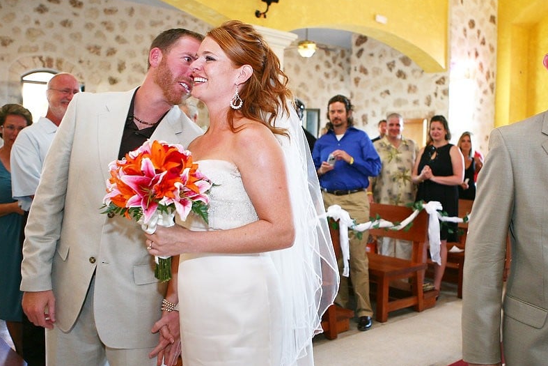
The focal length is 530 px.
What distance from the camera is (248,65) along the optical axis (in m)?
1.82

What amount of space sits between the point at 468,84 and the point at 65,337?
8.50 m

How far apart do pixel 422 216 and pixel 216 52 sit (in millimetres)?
3563

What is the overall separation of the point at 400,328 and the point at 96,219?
130 inches

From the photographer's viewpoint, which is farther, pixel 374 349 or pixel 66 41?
pixel 66 41

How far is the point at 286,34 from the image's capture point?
6321 millimetres

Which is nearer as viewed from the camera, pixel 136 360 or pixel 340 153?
pixel 136 360

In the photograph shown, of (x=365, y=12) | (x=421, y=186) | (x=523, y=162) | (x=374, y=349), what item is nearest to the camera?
(x=523, y=162)

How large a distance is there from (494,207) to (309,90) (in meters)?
11.6

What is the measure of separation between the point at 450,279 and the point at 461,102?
396cm

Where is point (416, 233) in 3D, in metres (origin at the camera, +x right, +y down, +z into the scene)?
(1.33, 0.47, 4.92)

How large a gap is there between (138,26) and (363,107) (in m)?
4.68

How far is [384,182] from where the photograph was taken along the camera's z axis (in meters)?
6.19

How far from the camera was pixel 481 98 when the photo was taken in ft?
30.6

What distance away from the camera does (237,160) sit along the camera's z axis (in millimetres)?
1724

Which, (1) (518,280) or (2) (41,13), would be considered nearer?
(1) (518,280)

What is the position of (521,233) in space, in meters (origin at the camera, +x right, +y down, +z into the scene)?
(0.77, 0.16, 1.61)

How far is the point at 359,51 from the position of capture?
428 inches

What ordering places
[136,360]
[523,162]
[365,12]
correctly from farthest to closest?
[365,12] > [136,360] > [523,162]

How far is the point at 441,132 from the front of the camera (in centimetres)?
579

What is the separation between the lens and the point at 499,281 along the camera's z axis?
5.24 feet

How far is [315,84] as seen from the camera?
42.8 feet

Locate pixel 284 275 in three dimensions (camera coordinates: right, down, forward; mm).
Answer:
(41, 339, 1988)
